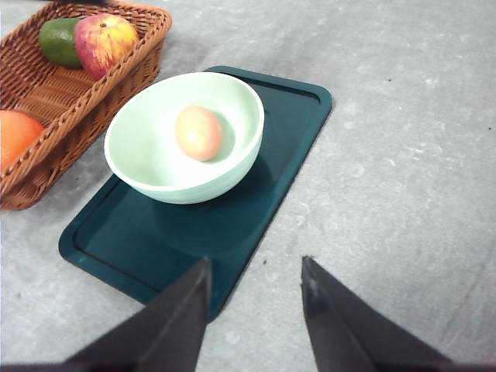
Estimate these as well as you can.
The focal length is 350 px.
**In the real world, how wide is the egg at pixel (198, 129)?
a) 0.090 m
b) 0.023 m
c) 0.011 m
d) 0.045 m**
d

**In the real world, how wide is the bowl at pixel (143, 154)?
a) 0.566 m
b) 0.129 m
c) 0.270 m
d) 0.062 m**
b

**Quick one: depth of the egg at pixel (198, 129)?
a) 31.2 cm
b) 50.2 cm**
a

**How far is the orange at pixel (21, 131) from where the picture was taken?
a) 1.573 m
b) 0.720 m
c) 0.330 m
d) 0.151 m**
c

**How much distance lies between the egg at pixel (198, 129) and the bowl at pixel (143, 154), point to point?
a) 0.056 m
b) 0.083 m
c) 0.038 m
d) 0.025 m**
a

